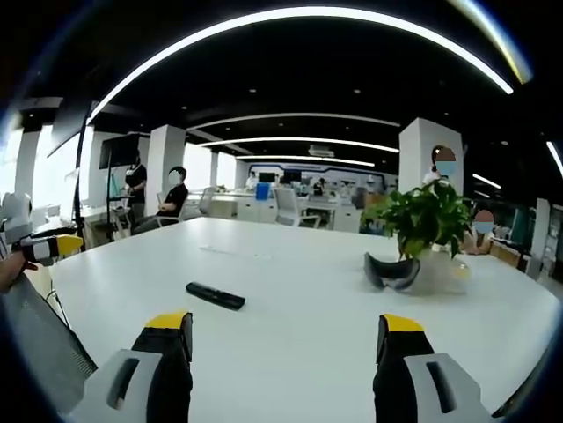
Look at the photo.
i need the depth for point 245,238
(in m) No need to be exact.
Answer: 0.87 m
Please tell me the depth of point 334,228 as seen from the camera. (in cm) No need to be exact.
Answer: 270 cm
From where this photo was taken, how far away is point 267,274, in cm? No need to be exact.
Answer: 52 cm
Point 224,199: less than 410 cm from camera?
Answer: yes
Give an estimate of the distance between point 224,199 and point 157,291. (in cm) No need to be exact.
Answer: 291 cm
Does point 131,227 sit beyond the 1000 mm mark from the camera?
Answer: yes
